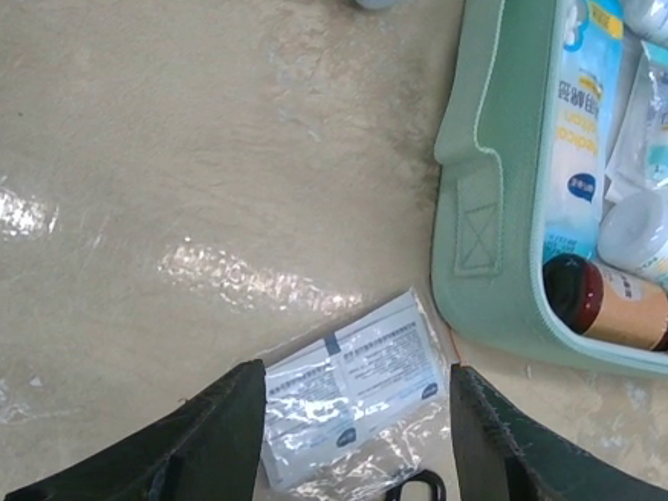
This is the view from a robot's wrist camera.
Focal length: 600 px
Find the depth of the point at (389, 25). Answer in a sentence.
I'd say 31.6 cm.
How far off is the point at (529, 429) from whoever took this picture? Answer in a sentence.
It's roughly 9.5 cm from the lens.
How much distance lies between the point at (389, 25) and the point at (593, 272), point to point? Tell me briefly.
Around 16.6 cm.
